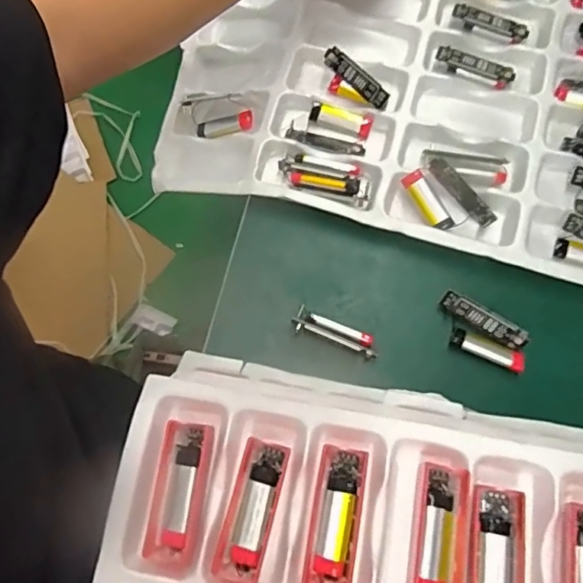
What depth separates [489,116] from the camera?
1.604 ft

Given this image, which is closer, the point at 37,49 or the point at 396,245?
the point at 37,49

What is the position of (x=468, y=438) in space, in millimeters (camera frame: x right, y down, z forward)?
(108, 89, 341)

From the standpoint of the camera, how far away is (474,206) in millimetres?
445

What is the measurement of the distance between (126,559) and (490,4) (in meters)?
0.540

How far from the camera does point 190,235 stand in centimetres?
127.6

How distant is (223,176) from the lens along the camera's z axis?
46.7 cm

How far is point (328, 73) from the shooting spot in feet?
1.636

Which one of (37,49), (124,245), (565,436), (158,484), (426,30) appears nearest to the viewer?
(37,49)

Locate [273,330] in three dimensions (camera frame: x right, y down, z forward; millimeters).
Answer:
(-15, 30, 436)

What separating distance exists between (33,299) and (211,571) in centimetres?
109.1

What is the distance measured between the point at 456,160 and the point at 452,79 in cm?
8.6

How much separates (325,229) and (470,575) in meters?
0.274

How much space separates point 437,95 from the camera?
490 mm

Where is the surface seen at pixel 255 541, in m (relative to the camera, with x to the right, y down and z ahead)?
(-0.022, 0.146, 0.324)

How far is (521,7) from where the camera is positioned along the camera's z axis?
19.92 inches

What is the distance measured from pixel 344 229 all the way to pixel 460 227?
3.73 inches

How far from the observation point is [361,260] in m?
0.455

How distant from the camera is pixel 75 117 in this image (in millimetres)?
1342

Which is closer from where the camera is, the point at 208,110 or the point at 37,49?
the point at 37,49

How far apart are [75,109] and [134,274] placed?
46.1 cm

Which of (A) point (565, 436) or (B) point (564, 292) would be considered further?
(B) point (564, 292)

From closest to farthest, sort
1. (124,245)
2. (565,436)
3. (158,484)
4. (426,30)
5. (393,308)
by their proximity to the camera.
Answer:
(158,484), (565,436), (393,308), (426,30), (124,245)
